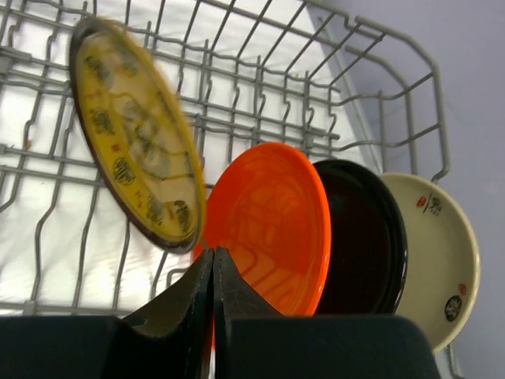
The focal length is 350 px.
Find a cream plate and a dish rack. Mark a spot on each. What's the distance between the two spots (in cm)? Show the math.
Cream plate: at (441, 285), depth ≈ 23.9 cm
Dish rack: at (43, 242), depth ≈ 26.0 cm
Offset across the image ≈ 29.2 cm
Depth offset = 26.0 − 23.9 = 2.1 cm
Distance = √(offset across the image² + depth offset²) = √(29.2² + 2.1²) = 29.3 cm
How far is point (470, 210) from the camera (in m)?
0.36
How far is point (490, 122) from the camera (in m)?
0.33
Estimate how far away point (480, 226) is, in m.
0.36
